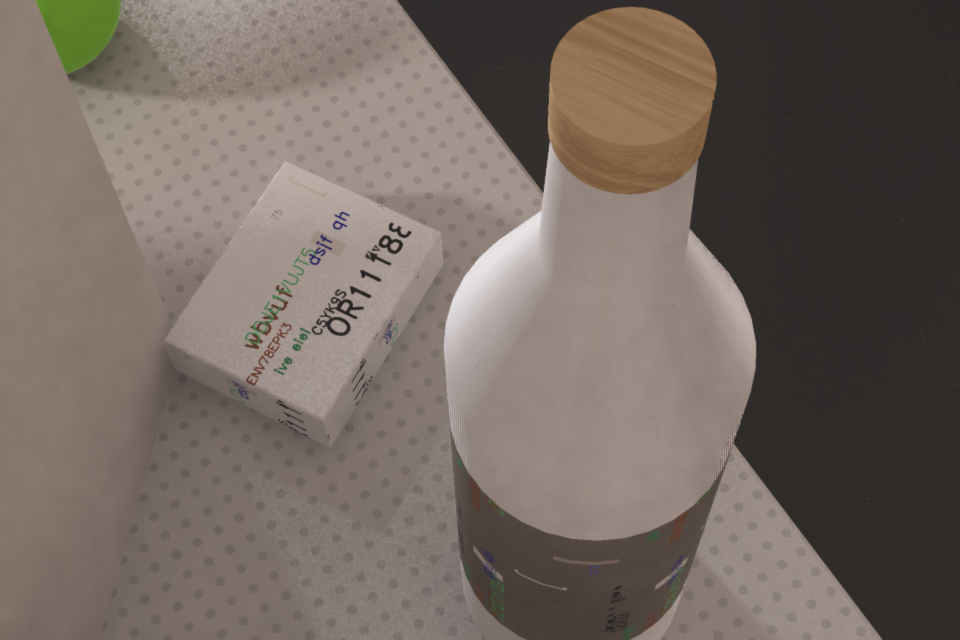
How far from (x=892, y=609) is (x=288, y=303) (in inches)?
34.31

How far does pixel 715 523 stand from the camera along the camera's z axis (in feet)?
1.880

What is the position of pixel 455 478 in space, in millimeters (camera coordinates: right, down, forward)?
(-7, 44, 457)

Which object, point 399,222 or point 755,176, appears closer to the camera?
point 399,222

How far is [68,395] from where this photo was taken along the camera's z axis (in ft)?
1.601

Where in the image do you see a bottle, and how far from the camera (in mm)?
(598, 354), 354 mm

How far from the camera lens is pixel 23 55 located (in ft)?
1.359

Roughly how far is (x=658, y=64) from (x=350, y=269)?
305 mm

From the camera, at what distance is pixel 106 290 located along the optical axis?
0.508 m

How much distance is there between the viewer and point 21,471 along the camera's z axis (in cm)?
45.8

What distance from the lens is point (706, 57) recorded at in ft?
0.973

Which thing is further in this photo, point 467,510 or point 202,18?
point 202,18

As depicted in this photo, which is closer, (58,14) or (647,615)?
(647,615)

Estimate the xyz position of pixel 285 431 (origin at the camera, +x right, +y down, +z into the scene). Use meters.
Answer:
(-0.070, 0.040, 0.590)

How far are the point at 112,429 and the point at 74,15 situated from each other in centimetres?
17.5

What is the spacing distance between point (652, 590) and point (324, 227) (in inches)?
7.81

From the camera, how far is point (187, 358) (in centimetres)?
58.1

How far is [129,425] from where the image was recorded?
0.555 meters
